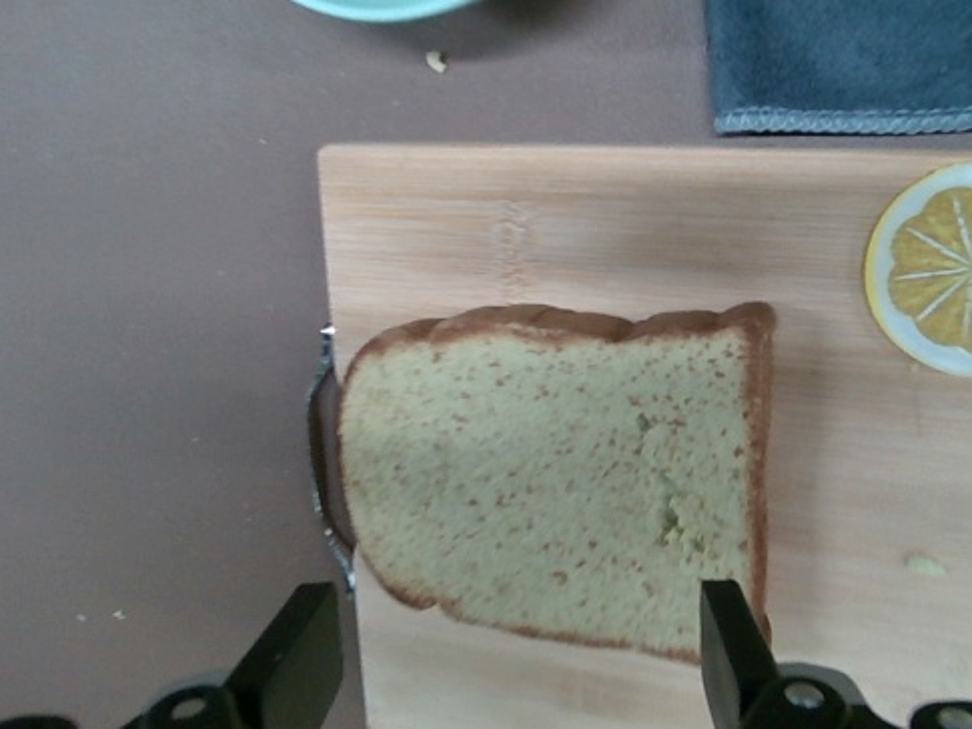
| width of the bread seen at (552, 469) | 5.5 inches |
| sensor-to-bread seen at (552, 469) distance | 9.6 inches |
